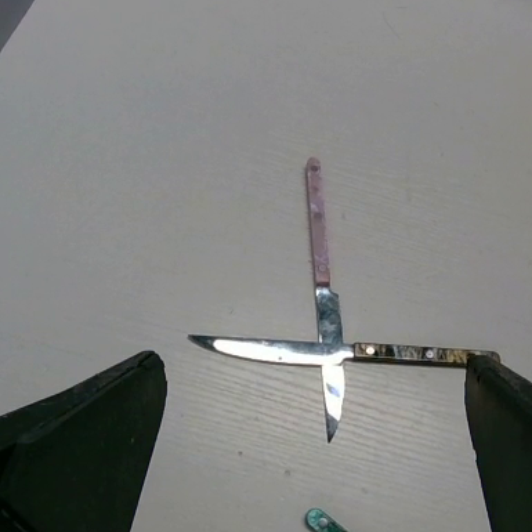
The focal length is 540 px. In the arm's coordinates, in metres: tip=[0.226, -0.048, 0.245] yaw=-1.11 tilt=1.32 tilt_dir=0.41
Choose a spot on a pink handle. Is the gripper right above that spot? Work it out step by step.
Pink handle: at (312, 167)
Going straight down, the gripper lands at: (255, 476)
Gap right in the image ≈ 0.030 m
Gap up in the image ≈ 0.252 m
Image right, in the arm's axes = (cos(yaw), sin(yaw)) = (cos(-1.11), sin(-1.11)) = (0.445, -0.896)
Image up, in the arm's axes = (-sin(yaw), cos(yaw)) = (0.896, 0.445)
Move = gap right × image right + gap up × image up = 0.030 × (0.445, -0.896) + 0.252 × (0.896, 0.445) = (0.239, 0.085) m
Target = tip + move = (0.226, -0.048) + (0.239, 0.085) = (0.465, 0.037) m
Length of the move = √(0.239² + 0.085²) = 0.254 m
Lined up (within 0.02 m)? 0.254 ≥ 0.02, so no
